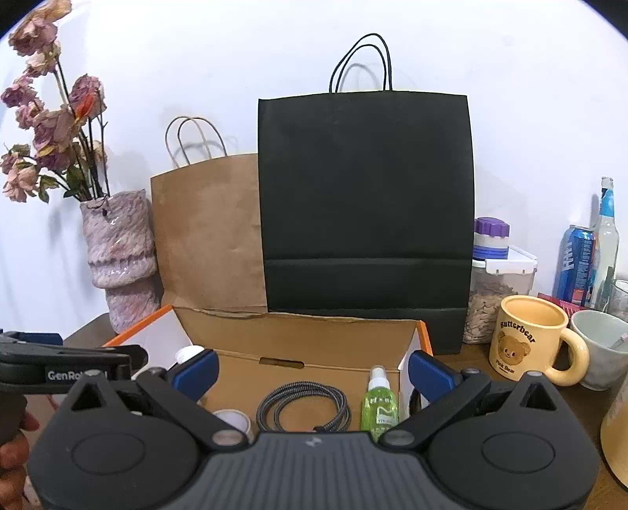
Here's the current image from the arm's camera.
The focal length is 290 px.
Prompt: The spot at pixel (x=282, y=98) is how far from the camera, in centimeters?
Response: 29.5

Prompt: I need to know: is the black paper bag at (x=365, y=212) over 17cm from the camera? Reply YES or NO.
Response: YES.

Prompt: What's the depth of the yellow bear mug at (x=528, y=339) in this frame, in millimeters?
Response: 254

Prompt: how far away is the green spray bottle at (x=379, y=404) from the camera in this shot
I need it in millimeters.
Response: 235

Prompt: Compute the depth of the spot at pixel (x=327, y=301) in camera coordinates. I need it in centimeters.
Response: 35.7

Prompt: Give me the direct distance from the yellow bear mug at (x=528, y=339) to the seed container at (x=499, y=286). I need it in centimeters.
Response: 9.4

